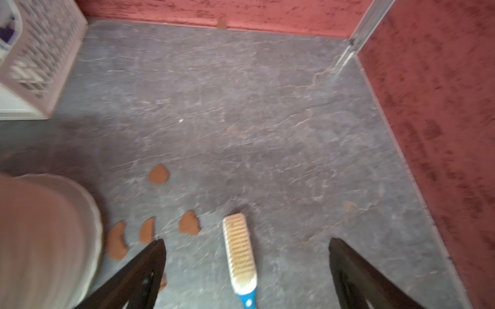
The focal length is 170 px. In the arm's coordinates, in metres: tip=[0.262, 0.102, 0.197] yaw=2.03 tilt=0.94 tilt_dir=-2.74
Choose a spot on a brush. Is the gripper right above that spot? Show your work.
Brush: pixel (240, 251)
Where the gripper would land: (238, 249)
Offset right in the picture ~ 0.002 m
Offset up in the picture ~ -0.003 m
Picture right, in the arm's axes = (cos(yaw), sin(yaw)) = (cos(2.03), sin(2.03)) = (-0.443, 0.896)
Picture up, in the arm's axes = (-sin(yaw), cos(yaw)) = (-0.896, -0.443)
Move = offset right * picture right + offset up * picture up = 0.002 * (-0.443, 0.896) + (-0.003) * (-0.896, -0.443) = (0.002, 0.003) m
New position = tip + move = (0.262, 0.102) + (0.002, 0.003) = (0.264, 0.105) m
Length of the move = sqrt(0.002**2 + 0.003**2) = 0.004 m
Lined up (within 0.02 m)? 0.004 < 0.02, so yes
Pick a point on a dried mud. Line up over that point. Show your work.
Dried mud: pixel (189, 222)
Where the gripper would land: (238, 249)
Offset right in the picture ~ -0.074 m
Offset up in the picture ~ 0.032 m
Picture right, in the arm's axes = (cos(yaw), sin(yaw)) = (cos(2.03), sin(2.03)) = (-0.443, 0.896)
Picture up, in the arm's axes = (-sin(yaw), cos(yaw)) = (-0.896, -0.443)
Move = offset right * picture right + offset up * picture up = -0.074 * (-0.443, 0.896) + 0.032 * (-0.896, -0.443) = (0.004, -0.080) m
New position = tip + move = (0.262, 0.102) + (0.004, -0.080) = (0.266, 0.022) m
Length of the move = sqrt(0.004**2 + (-0.080)**2) = 0.080 m
Lined up before moving (within 0.02 m)? 0.080 >= 0.02, so no
